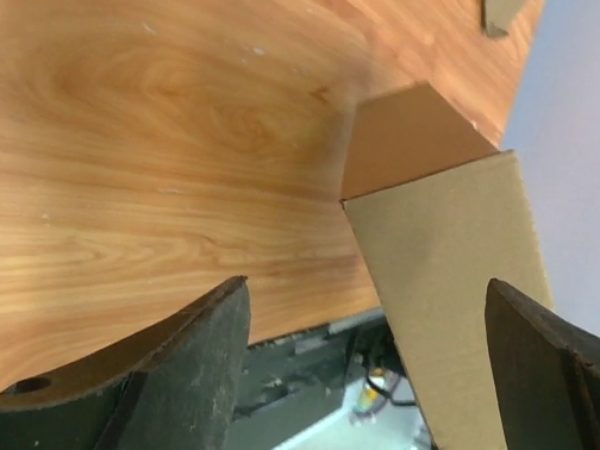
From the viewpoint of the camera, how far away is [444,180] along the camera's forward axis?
0.559ft

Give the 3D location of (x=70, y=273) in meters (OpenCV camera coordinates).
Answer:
(-0.113, 0.024, 0.273)

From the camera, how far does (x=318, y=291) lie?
1.560ft

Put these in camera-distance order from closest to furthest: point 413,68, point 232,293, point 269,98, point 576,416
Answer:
point 576,416 < point 232,293 < point 269,98 < point 413,68

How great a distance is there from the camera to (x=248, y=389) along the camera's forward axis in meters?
0.431

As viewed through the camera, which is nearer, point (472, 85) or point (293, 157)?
point (293, 157)

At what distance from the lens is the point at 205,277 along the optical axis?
352 mm

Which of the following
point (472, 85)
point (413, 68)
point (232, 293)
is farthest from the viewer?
point (472, 85)

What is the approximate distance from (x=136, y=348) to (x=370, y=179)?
11.8 cm

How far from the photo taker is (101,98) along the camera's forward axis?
0.256 meters

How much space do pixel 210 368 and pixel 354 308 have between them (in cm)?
44.3

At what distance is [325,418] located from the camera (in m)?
0.567

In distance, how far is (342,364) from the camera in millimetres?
557

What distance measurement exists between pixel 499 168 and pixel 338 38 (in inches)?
9.88

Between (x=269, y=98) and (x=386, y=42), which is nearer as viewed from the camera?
(x=269, y=98)

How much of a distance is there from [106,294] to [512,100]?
0.685m

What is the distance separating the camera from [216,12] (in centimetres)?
29.0

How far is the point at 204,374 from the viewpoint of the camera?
111mm

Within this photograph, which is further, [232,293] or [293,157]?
[293,157]

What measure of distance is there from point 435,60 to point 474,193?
39.2cm

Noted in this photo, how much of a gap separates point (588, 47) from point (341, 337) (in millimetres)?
613

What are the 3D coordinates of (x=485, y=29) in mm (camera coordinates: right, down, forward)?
(224, -238, 596)

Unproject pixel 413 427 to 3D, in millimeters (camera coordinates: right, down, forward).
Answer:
(200, 356, 881)
